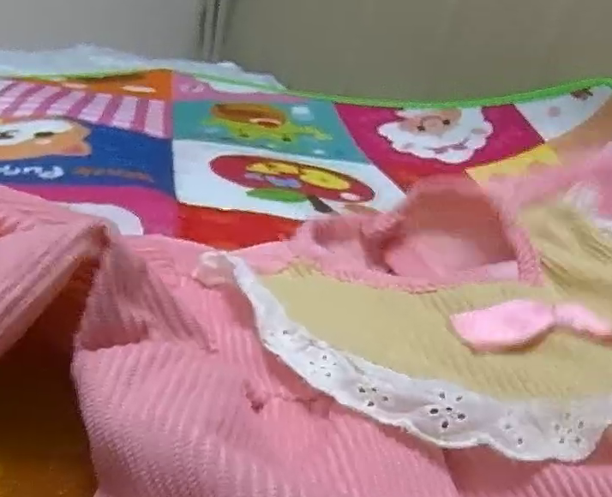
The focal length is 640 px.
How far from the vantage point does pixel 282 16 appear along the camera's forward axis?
1.23 meters

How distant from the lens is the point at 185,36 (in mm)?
2118

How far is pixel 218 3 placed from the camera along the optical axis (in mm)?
1969

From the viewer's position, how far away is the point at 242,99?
77.5 centimetres

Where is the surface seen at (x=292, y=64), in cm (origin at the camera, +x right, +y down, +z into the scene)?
(-2.3, -34.7, 117.4)

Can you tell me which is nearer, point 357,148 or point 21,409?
point 21,409

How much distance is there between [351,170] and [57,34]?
5.562ft

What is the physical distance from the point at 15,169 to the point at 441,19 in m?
0.65

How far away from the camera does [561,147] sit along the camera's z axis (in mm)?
620

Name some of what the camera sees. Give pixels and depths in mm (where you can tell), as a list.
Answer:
- little pink bow [532, 325]
- play mat [78, 145]: 468 mm

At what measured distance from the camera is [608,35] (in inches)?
24.60

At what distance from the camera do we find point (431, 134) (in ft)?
2.28

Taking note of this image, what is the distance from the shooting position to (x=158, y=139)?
0.55m

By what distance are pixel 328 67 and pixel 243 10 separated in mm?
431

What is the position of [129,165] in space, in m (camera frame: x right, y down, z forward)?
(-0.121, -0.060, 0.434)

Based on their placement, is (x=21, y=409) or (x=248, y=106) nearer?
(x=21, y=409)

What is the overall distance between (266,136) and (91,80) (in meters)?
0.28
